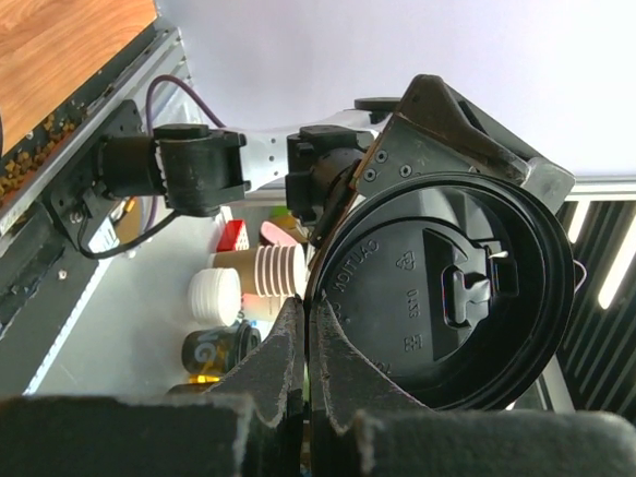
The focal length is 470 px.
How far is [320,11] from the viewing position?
674mm

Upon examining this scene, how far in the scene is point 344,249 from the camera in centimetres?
14.8

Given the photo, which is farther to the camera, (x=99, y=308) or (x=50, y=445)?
(x=99, y=308)

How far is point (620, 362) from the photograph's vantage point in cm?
345.8

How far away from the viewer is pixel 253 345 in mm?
715

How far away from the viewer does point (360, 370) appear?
3.40 inches

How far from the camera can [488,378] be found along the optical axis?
0.16 m

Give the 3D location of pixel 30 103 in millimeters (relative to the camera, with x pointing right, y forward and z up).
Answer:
(-243, 393, 114)

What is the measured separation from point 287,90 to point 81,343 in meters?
0.49

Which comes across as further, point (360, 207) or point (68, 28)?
point (68, 28)

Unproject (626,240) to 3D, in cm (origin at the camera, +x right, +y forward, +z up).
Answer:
(223.3, 341.2, -1.7)

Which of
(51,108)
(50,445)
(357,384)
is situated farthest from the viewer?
(51,108)

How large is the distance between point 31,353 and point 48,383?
3.8 cm

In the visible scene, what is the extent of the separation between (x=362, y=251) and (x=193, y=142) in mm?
327

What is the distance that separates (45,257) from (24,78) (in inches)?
5.95

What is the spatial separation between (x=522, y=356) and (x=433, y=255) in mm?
46

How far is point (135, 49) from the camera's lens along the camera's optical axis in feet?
1.96

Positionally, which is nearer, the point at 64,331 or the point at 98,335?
the point at 64,331

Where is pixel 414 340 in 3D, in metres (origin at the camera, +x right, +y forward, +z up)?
(0.033, 0.162, -0.035)

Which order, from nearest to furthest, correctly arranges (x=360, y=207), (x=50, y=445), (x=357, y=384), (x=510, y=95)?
(x=50, y=445), (x=357, y=384), (x=360, y=207), (x=510, y=95)

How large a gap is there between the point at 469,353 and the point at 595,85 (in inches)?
27.69

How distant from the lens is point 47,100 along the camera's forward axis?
0.41 metres

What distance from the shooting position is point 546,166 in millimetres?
221
